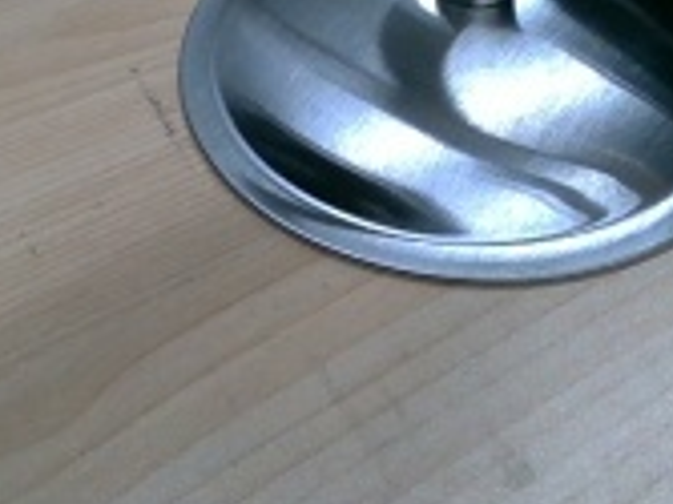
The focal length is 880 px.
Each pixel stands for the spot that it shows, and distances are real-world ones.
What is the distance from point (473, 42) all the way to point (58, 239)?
11.0cm

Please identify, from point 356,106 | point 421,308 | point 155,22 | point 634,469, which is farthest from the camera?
point 155,22

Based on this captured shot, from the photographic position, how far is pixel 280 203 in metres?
0.19

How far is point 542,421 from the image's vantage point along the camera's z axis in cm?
16.7

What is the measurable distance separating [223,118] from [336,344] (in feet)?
0.21

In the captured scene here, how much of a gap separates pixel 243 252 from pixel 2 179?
0.07 meters

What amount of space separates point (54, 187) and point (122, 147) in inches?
0.77

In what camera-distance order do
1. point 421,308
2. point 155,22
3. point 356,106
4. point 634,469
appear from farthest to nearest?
point 155,22 → point 356,106 → point 421,308 → point 634,469

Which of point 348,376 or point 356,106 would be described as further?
point 356,106

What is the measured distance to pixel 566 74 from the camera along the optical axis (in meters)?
0.21

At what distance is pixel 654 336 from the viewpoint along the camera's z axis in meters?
0.18

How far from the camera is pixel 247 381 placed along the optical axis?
17.3 centimetres

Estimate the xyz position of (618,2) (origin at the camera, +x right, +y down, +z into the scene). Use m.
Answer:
(0.069, -0.062, 0.224)

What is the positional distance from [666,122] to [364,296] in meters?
0.08

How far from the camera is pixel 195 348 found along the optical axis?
177mm

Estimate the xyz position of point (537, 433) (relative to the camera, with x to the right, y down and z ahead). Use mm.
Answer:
(36, 33, 166)

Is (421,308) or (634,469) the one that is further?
(421,308)

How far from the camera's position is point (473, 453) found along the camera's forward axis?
16.4 cm

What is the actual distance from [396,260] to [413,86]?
4.8cm

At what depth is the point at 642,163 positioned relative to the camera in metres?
0.20

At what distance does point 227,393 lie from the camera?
0.563ft

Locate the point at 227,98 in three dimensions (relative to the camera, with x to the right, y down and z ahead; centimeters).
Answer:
(-2.7, -3.8, 21.3)
